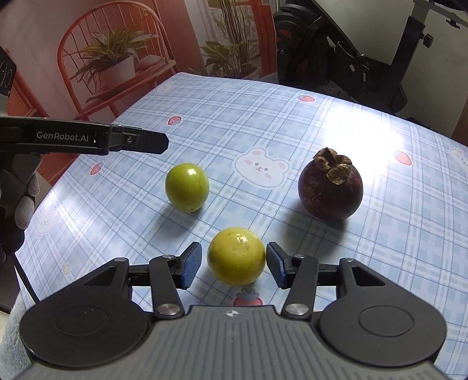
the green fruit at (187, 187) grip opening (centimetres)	4.5
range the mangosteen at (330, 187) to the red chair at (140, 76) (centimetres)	82.7
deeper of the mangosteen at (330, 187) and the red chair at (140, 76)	red chair
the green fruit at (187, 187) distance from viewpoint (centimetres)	20.4
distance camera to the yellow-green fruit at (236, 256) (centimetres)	15.2
